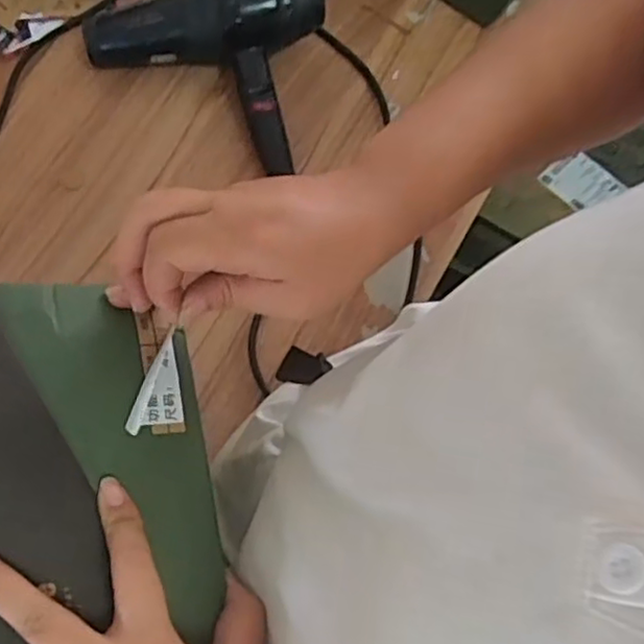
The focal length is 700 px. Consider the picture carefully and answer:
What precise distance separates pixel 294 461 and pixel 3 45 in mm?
616

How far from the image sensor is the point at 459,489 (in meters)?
0.231

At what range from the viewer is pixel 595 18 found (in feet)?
1.214

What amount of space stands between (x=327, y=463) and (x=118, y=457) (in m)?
0.105

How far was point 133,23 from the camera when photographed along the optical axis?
2.197 feet

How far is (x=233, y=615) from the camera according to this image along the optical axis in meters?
0.323

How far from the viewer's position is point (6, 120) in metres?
0.693

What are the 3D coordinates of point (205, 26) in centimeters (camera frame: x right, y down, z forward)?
(-12.2, -29.2, 69.2)

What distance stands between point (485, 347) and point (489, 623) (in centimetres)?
9.0

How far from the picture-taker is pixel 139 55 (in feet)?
2.312

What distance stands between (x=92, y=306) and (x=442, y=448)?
198 millimetres

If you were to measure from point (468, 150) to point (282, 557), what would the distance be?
207mm

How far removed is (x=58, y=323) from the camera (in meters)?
0.336

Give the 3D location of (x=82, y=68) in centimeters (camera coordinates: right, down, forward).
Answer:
(-25.9, -27.0, 71.7)

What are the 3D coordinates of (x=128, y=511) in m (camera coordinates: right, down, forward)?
(-0.092, 0.089, 0.311)

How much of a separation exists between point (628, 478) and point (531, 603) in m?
0.042

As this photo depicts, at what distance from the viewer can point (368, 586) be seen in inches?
9.50

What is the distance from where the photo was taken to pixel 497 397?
0.237 metres
